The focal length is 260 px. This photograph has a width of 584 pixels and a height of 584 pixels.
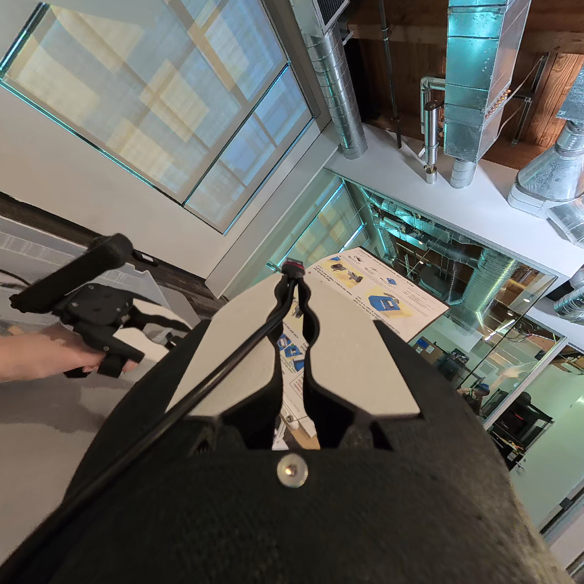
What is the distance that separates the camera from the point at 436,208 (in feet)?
8.999

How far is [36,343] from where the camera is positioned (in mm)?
284

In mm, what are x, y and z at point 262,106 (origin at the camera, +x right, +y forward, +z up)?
(-338, 3014, 2168)

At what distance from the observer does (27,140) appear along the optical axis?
1991 mm

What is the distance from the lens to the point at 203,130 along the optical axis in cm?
275.5

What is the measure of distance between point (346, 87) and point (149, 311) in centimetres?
319.0

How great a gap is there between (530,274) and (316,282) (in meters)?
4.458

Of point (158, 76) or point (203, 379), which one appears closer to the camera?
point (203, 379)

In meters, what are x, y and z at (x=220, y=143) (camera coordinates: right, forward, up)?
(-0.808, 2.949, 1.690)

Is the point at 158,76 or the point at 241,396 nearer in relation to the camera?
the point at 241,396

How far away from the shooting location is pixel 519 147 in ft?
8.356

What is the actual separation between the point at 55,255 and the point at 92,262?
1.170 ft

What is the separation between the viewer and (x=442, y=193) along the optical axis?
108.54 inches

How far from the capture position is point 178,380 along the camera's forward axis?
0.074 meters

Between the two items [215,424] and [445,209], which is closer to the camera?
[215,424]

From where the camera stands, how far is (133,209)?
2.718 metres

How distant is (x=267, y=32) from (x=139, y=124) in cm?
160.3

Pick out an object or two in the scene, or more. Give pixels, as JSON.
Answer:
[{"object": "black USB cable", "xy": [205, 382]}]
